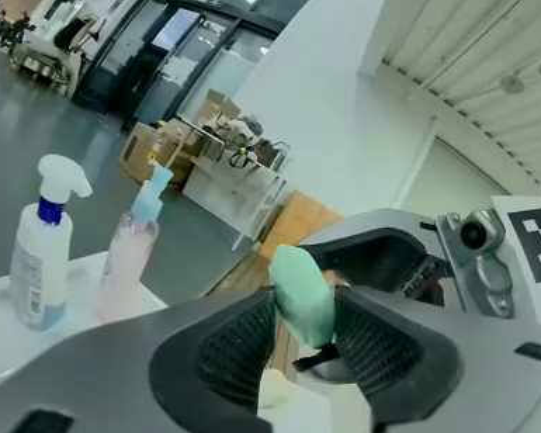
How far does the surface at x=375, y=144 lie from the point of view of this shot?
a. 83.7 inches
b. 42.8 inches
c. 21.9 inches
a.
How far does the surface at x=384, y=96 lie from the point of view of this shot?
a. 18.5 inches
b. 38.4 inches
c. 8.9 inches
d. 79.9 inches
d.
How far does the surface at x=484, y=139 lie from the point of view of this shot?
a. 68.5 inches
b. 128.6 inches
a.
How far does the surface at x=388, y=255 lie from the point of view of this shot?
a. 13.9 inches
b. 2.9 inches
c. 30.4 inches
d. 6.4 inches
d.
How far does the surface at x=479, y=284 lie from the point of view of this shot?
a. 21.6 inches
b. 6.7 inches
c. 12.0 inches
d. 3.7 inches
d.
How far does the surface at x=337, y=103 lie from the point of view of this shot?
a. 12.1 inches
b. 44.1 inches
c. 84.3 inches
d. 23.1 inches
c.
